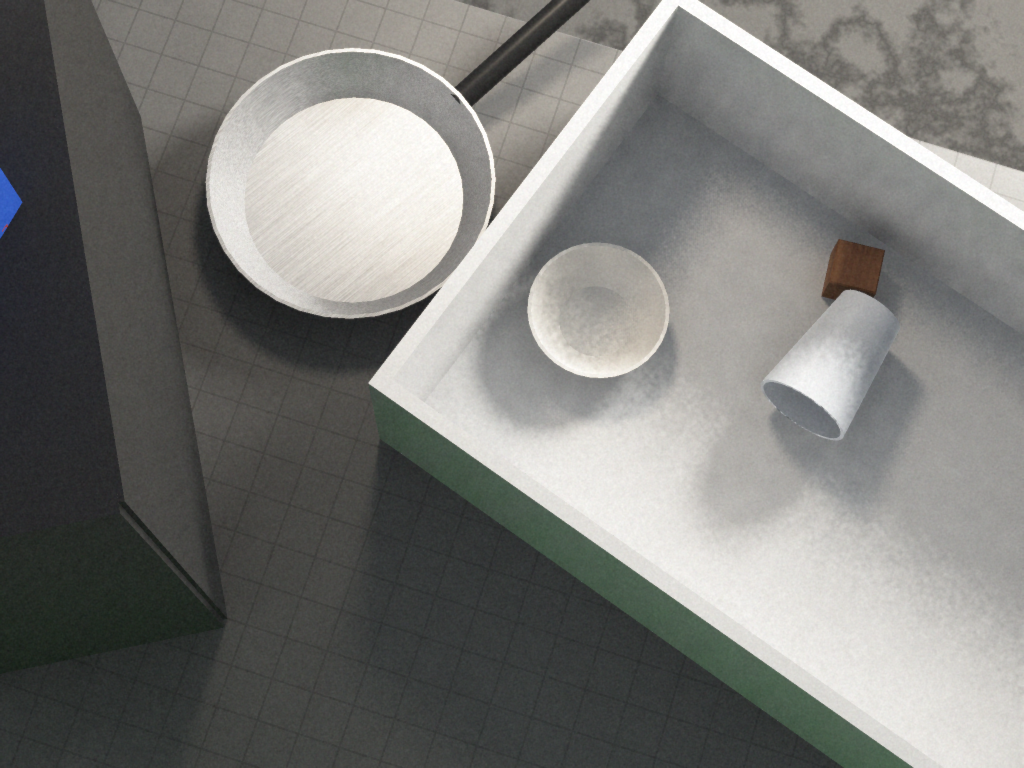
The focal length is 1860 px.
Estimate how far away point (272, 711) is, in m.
1.473
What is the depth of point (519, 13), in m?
2.420
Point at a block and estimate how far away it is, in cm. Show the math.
Position in the image: (852, 269)
Edges: (827, 267), (878, 278)
Size in pixels = √((878 − 827)² + (278 − 267)²) = 52 px
Physical size ≈ 4.3 cm
Distance from the camera = focal length × physical size / size in pixels = 1860 × 4.3 / 52 = 153.8 cm
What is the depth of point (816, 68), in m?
2.407
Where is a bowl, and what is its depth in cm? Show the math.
Position in the image: (598, 310)
Edges: (549, 260), (647, 359)
Size in pixels = √((647 − 549)² + (359 − 260)²) = 139 px
Physical size ≈ 11.5 cm
Distance from the camera = focal length × physical size / size in pixels = 1860 × 11.5 / 139 = 153.9 cm
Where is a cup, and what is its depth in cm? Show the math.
Position in the image: (833, 365)
Edges: (793, 421), (881, 304)
Size in pixels = √((881 − 793)² + (421 − 304)²) = 146 px
Physical size ≈ 12.2 cm
Distance from the camera = focal length × physical size / size in pixels = 1860 × 12.2 / 146 = 155.4 cm
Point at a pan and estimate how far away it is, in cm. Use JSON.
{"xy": [359, 175], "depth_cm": 159.1}
